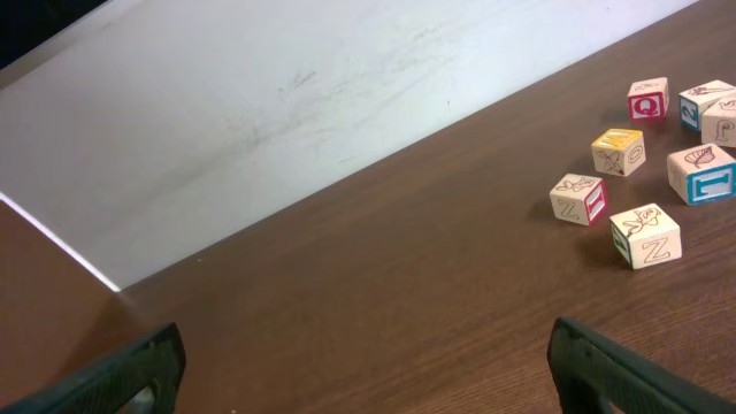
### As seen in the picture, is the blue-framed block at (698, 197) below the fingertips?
No.

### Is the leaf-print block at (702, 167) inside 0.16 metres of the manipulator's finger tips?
No.

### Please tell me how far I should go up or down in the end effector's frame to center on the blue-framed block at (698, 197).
Down by 0.043 metres.

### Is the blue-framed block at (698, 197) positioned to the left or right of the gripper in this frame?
right

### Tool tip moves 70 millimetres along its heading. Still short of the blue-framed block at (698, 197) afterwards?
Yes.

